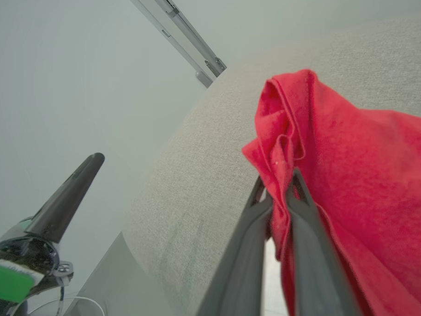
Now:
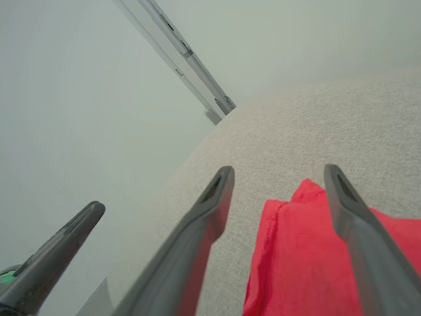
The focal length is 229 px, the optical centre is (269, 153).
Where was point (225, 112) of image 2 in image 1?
[216, 74]
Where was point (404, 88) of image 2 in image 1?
[388, 37]
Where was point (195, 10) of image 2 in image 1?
out of view
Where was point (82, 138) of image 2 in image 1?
[75, 107]
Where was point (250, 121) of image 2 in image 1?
[243, 78]
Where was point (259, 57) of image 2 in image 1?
[249, 13]
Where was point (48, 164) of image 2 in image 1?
[45, 134]
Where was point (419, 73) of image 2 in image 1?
[403, 22]
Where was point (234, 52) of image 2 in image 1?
[222, 9]
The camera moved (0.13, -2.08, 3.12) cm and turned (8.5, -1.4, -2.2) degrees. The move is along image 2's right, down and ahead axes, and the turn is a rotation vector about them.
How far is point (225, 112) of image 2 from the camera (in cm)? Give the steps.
Same point in image 1: (216, 74)
Lens distortion: small
Corrected for the turn = (216, 74) rotated by (-8.5, 1.4, 2.2) degrees = (226, 109)
Disparity in y = 109 − 112 = -3 px, too small to triangulate
Depth ≈ 120.2 cm
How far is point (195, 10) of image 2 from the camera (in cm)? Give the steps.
Same point in image 1: out of view, so can't triangulate
Depth ≈ 83.5 cm
